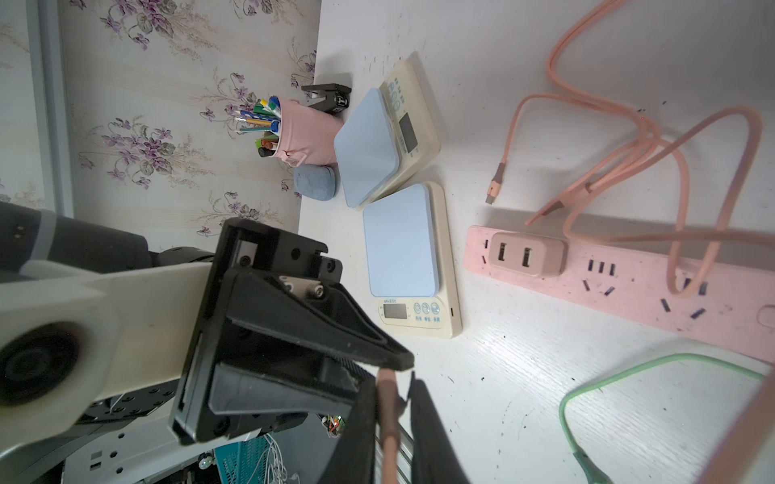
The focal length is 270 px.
Suppose two grippers wait at opposite side edges of the image. Which one, left or right, has the longer reach to the pink power strip? Return JSON.
Answer:
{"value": "left"}
A slot cut to match the width of the electronic scale located at (405, 220) is used for the plug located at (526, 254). Is the slot too narrow or too wide for it? Return JSON.
Answer:
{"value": "too wide"}
Would it be wrong to say the plug is in the right half of the picture? Return JSON.
Answer:
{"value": "no"}
If a gripper carried one of them right in front of its camera, which would leave less of the scene visible, the electronic scale located at (405, 220) or the plug? Return JSON.
Answer:
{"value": "the electronic scale"}
